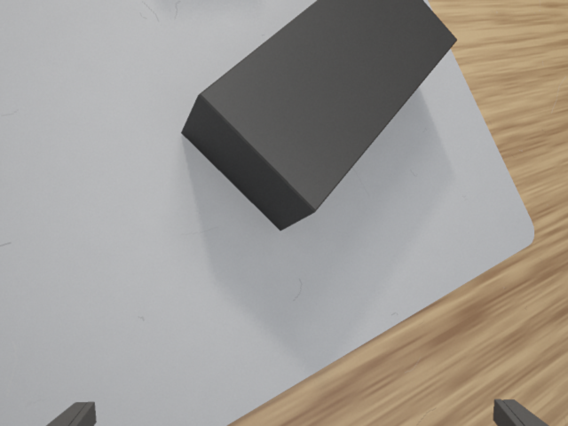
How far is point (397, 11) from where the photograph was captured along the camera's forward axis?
0.242 m

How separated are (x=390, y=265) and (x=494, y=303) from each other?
82mm

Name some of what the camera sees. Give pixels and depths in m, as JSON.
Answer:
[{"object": "box", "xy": [315, 99], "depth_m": 0.202}]

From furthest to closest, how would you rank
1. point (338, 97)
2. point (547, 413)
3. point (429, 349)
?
point (547, 413), point (429, 349), point (338, 97)

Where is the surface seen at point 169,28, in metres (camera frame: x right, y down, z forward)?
(-0.061, -0.097, 0.226)

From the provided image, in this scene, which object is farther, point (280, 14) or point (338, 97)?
point (280, 14)

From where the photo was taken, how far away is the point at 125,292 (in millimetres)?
184

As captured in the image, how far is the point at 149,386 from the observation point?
0.586 feet

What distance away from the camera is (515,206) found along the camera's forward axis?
0.990ft

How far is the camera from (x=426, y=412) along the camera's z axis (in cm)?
23.1

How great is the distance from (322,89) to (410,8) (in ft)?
0.299

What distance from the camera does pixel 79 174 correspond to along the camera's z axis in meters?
0.189

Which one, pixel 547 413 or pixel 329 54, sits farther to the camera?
pixel 547 413

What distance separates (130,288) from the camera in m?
0.185

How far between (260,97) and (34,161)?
101mm

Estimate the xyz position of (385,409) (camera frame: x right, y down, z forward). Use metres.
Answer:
(0.053, 0.102, 0.221)

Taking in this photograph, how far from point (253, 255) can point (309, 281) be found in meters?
0.033

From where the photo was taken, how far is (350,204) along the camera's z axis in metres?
0.244
